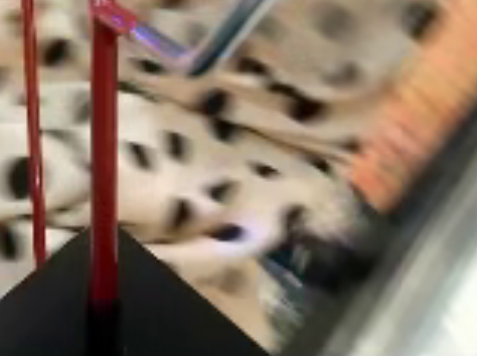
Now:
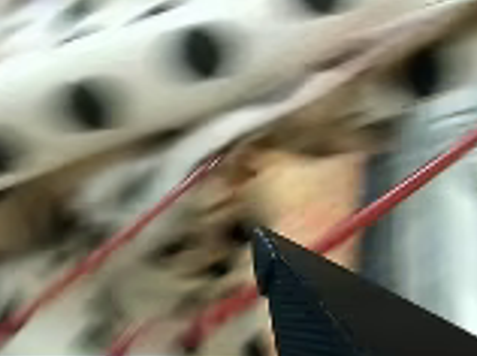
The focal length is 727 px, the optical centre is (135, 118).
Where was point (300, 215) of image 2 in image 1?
[439, 54]
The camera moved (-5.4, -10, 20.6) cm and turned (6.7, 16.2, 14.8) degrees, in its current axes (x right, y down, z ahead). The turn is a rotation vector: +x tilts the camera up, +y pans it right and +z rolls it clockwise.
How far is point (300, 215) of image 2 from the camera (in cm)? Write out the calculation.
Match in image 1: (439, 54)
Lens distortion: small
Corrected for the turn = (439, 54) rotated by (-6.7, -16.2, -14.8) degrees = (205, 96)
Parallax in y = 96 − 215 = -119 px
Pixels from centre = 96 − 118 = -22 px
Depth = (focal length × move down − pixels from centre × move ahead) / parallax = (727 × (-10) − (-22) × 20.6) / (-119) = (-7270 − (-453.2)) / (-119) = -6816.8 / (-119) = 57.3 cm
